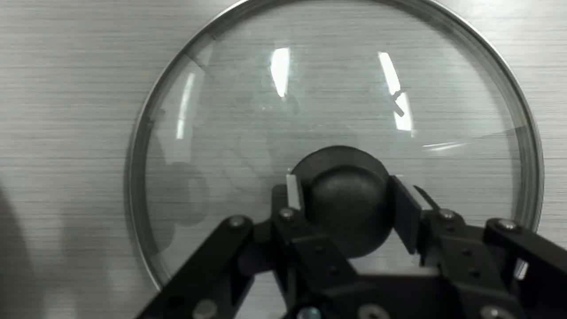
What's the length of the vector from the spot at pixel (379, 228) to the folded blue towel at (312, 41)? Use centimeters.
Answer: The camera can't see the folded blue towel from here.
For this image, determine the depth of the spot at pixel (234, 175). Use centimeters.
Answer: About 21.0 cm from the camera.
